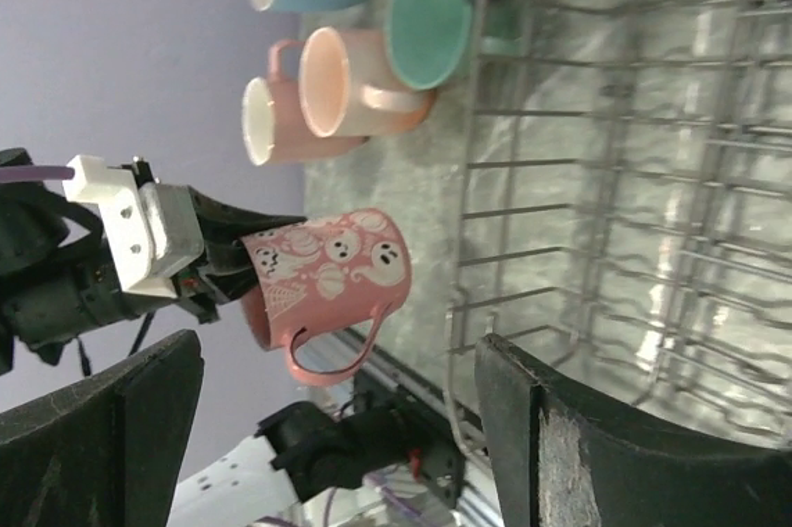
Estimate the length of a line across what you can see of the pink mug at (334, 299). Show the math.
Actual span ≈ 12.2 cm
Endpoints: (248, 321), (410, 280)
Span in the image = √((410 - 248)² + (321 - 280)²) = 167 px
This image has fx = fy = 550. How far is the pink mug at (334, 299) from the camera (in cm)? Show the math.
Distance from the camera = focal length × actual span / span in the image = 550 × 12.2 / 167 = 40.2 cm
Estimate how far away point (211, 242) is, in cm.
37.2
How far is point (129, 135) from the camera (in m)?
0.65
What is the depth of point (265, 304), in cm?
36.2
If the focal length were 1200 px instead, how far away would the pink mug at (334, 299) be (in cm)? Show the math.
Distance from the camera = focal length × actual span / span in the image = 1200 × 12.2 / 167 = 87.7 cm
